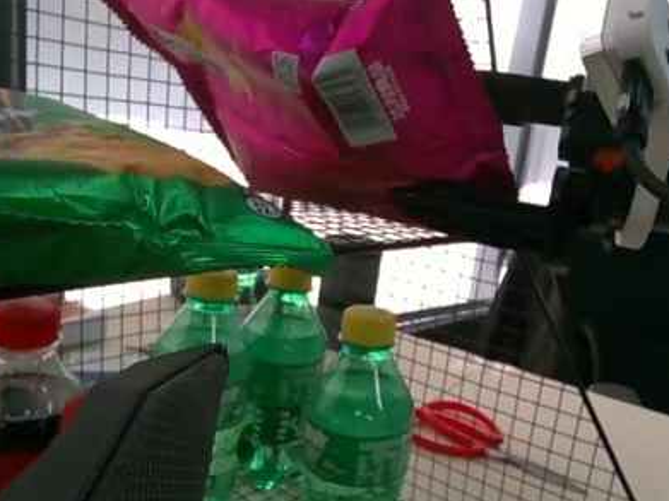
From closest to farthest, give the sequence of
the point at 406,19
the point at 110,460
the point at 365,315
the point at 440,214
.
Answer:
the point at 110,460, the point at 406,19, the point at 440,214, the point at 365,315

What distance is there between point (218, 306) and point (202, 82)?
138 mm

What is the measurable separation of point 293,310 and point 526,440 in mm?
277

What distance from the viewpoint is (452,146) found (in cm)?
27.1

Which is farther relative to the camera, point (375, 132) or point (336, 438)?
point (336, 438)

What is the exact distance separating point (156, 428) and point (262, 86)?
0.224m

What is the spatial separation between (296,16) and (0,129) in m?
0.113

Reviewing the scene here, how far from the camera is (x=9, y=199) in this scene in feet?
0.499

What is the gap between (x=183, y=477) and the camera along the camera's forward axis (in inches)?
3.31

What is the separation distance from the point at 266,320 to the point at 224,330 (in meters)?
0.043

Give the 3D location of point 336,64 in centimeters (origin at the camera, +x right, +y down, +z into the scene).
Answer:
(0.1, -6.7, 25.0)

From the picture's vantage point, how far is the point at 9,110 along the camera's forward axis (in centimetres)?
24.7

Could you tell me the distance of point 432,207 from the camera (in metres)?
0.292

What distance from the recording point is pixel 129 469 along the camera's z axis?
0.226 feet

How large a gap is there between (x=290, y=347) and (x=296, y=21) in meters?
0.227

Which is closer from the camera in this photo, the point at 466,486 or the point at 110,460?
the point at 110,460

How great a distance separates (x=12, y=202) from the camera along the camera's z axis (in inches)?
5.99

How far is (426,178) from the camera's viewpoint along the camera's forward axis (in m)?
0.286

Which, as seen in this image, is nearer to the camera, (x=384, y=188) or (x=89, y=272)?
(x=89, y=272)

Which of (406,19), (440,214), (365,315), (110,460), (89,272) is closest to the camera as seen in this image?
(110,460)

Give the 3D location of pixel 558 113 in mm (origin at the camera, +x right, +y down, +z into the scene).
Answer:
(112, -68, 335)

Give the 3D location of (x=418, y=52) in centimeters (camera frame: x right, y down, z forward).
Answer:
(3.0, -7.1, 24.7)

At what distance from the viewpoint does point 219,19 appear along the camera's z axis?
0.278 meters
